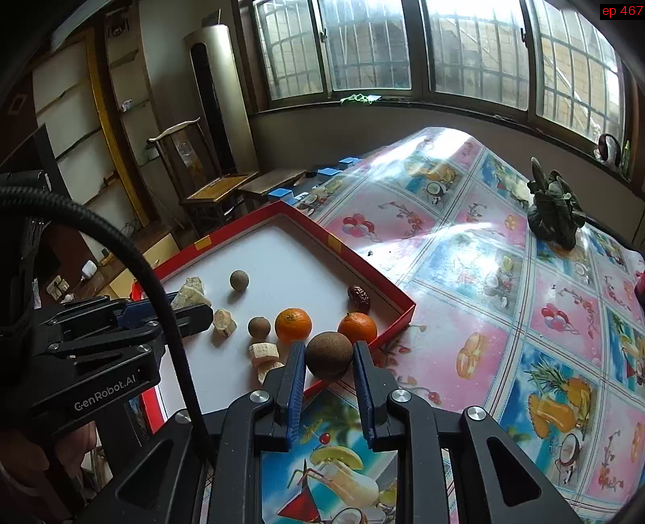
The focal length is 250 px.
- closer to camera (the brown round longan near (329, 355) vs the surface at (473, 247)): brown round longan near (329, 355)
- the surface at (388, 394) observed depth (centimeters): 8.0
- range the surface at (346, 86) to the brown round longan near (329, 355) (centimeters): 181.1
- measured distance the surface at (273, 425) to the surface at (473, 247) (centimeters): 33.9
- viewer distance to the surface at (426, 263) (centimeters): 29.2
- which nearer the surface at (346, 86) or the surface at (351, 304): surface at (351, 304)
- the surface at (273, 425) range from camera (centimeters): 6.9
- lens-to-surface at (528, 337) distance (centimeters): 19.4
